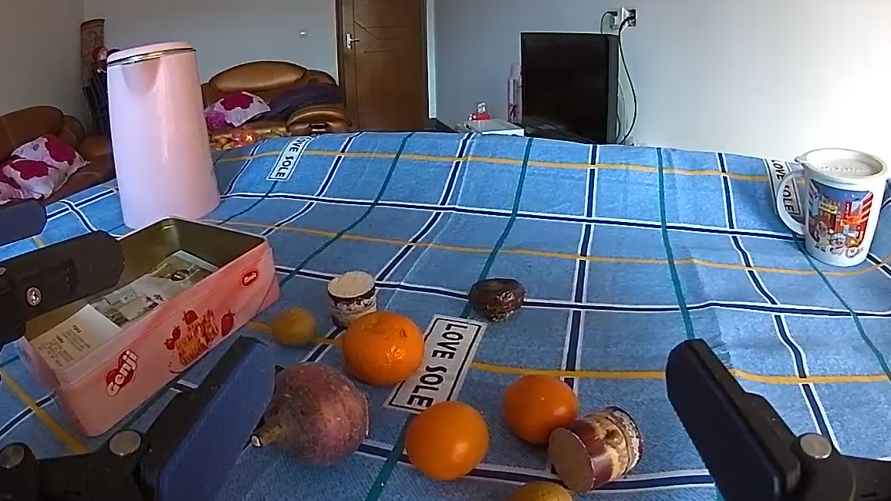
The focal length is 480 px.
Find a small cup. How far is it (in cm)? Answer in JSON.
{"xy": [354, 291], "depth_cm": 30.8}
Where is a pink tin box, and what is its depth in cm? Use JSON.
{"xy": [106, 354], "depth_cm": 20.0}
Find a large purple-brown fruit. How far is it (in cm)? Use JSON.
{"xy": [315, 420], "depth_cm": 18.3}
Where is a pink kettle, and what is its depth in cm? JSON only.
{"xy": [161, 152], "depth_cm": 46.8}
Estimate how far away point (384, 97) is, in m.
4.573
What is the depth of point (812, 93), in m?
1.011
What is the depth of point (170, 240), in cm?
39.1
